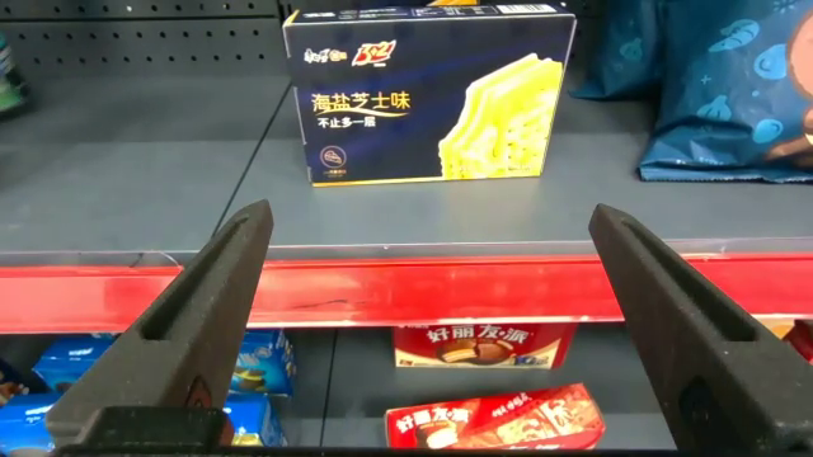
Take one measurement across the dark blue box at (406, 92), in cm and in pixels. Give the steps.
Physical size ≈ 17.6 cm
Edge pixels: (296, 97), (560, 86)
Size in the image = √((560 - 296)² + (97 - 86)²) = 264 px
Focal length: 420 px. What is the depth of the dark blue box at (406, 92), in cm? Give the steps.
Distance from the camera = focal length × physical size / size in the image = 420 × 17.6 / 264 = 28.0 cm
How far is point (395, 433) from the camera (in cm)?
48.5
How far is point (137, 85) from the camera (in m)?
0.439
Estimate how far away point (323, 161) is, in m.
0.285
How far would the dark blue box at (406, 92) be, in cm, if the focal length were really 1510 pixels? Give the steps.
Distance from the camera = focal length × physical size / size in the image = 1510 × 17.6 / 264 = 100.7 cm
